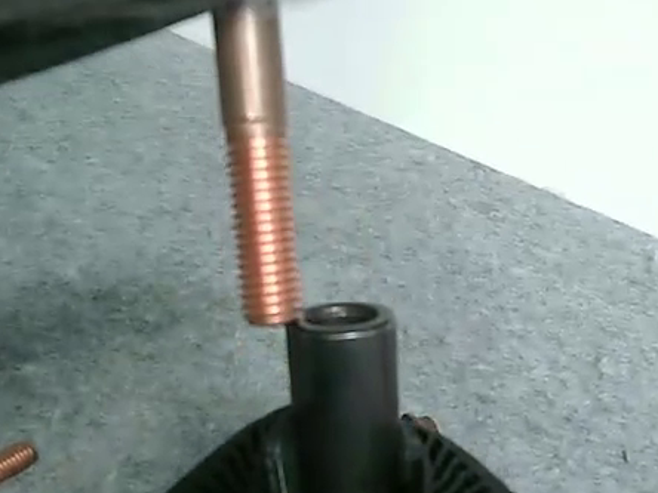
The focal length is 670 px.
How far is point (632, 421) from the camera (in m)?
0.305
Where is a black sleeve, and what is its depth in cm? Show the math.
Pixel: (340, 406)
Opposite edges: (291, 416), (399, 416)
Span in pixels = 399 - 291 = 108 px
Actual span: about 1.9 cm
Depth = focal length * actual span / span in pixels = 670 * 1.9 / 108 = 11.8 cm
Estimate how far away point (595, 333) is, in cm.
35.5
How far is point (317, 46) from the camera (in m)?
0.551
